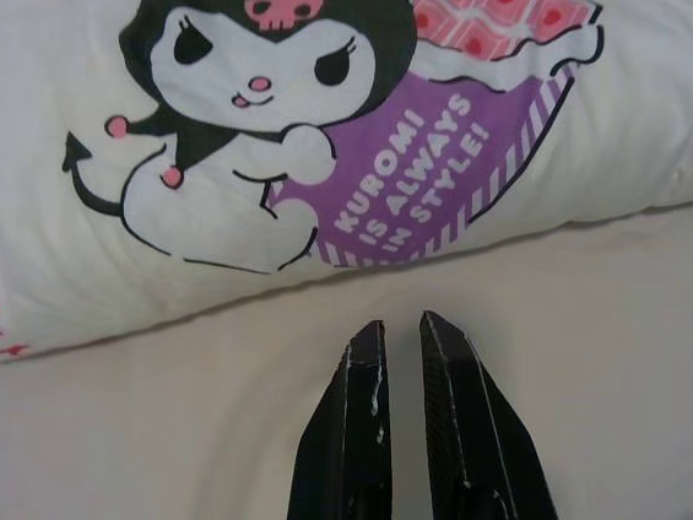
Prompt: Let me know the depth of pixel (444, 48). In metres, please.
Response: 0.218 m

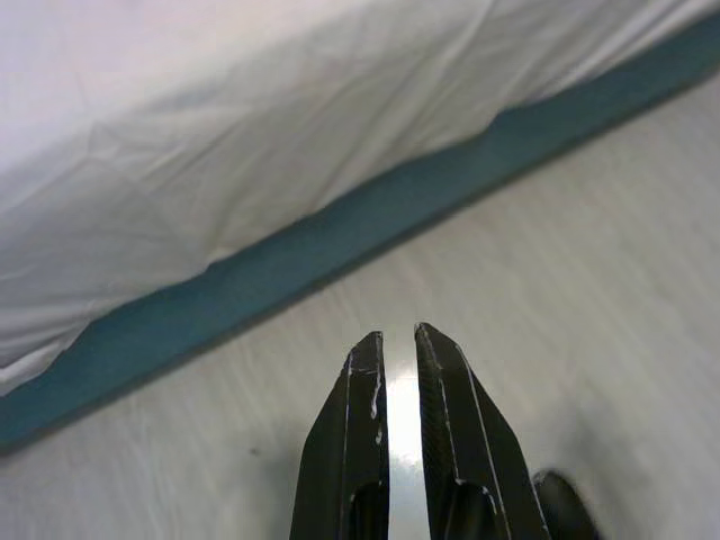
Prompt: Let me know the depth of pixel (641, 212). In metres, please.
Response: 0.817 m

